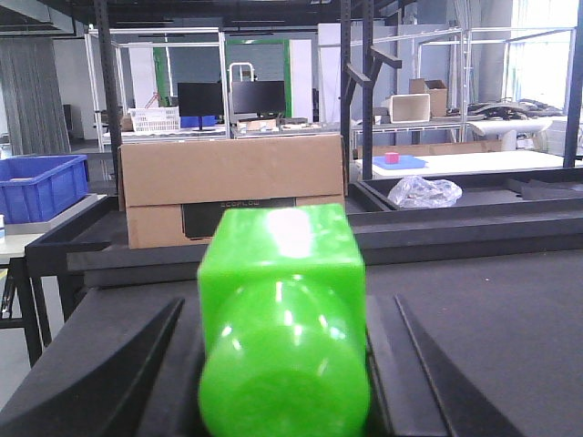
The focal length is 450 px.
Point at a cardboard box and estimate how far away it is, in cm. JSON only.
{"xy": [178, 186], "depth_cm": 91.2}
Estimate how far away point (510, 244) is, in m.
0.99
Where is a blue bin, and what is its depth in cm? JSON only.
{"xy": [39, 186], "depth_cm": 141.0}
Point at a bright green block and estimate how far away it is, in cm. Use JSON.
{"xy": [282, 270], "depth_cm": 9.1}
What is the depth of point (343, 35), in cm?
180.1
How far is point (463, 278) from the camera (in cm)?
89.7
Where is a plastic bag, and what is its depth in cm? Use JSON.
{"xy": [414, 191], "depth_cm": 168.3}
